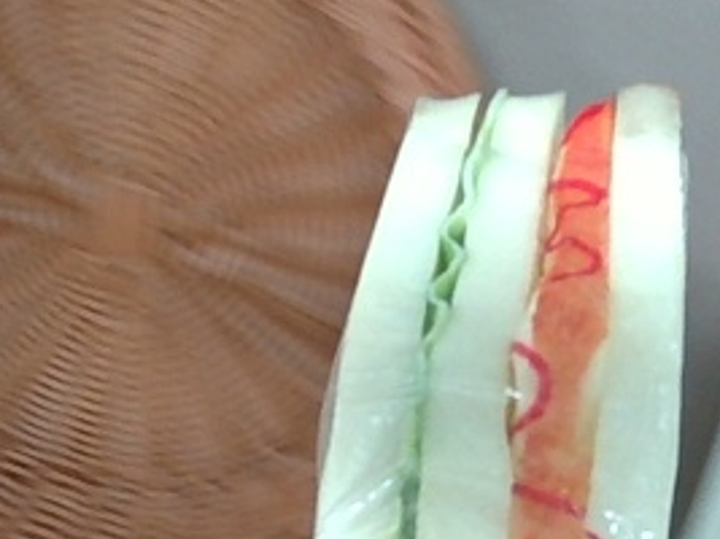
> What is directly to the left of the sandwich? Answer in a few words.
A round brown woven basket
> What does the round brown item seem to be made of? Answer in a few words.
Woven wicker or rattan
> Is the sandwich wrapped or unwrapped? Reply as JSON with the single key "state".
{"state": "wrapped"}
> Along the viewing direction, how far away is the sandwich at 505,472?
~5.3 in
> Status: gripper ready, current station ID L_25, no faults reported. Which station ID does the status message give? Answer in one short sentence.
The station ID is L_25.
